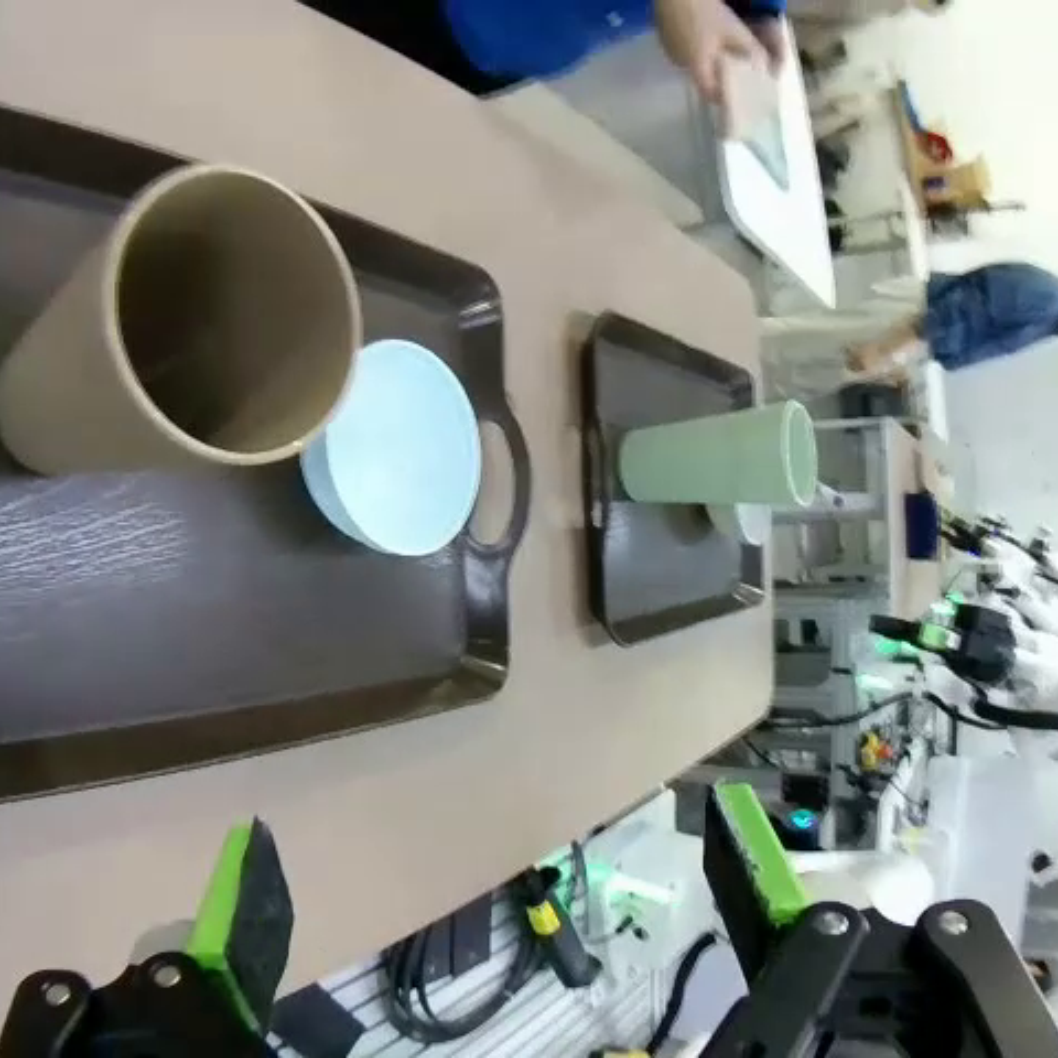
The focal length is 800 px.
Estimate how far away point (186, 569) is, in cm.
35.7
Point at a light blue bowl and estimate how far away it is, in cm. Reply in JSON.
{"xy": [391, 468], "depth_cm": 40.4}
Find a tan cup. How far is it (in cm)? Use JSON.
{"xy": [201, 340], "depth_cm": 28.5}
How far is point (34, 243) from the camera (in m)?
0.28
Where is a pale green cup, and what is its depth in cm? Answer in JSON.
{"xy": [739, 457], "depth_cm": 63.4}
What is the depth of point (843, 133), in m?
3.61
